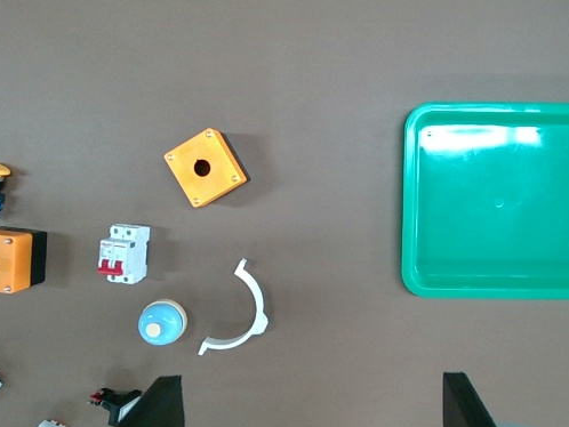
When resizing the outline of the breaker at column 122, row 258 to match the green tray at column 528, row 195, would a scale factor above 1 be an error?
no
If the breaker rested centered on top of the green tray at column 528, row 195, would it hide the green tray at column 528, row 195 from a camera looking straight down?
no
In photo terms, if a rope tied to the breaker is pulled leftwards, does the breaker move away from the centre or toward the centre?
away from the centre
